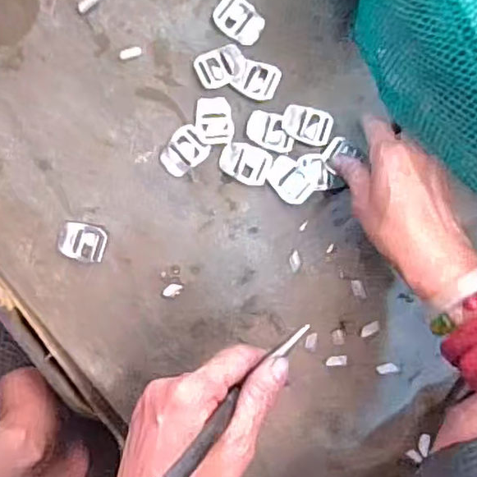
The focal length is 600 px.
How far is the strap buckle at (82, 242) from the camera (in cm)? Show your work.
Endpoints: (58, 236), (106, 248)
Actual size ~ 3.9 cm
Size in the image = sqrt((106 - 58)**2 + (248 - 236)**2) = 49 px
Distance from the camera = focal length * actual size / size in the image = 600 * 3.9 / 49 = 47.8 cm
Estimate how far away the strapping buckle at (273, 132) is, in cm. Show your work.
Endpoints: (248, 139), (293, 139)
Actual size ~ 3.5 cm
Size in the image = 293 - 248 = 45 px
Distance from the camera = focal length * actual size / size in the image = 600 * 3.5 / 45 = 46.7 cm
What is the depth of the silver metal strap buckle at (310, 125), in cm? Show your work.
Endpoints: (282, 117), (331, 133)
Actual size ~ 4.1 cm
Size in the image = sqrt((331 - 282)**2 + (133 - 117)**2) = 52 px
Distance from the camera = focal length * actual size / size in the image = 600 * 4.1 / 52 = 47.3 cm
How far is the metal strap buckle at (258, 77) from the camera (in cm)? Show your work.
Endpoints: (233, 76), (275, 93)
Actual size ~ 3.6 cm
Size in the image = sqrt((275 - 233)**2 + (93 - 76)**2) = 45 px
Distance from the camera = focal length * actual size / size in the image = 600 * 3.6 / 45 = 48.0 cm
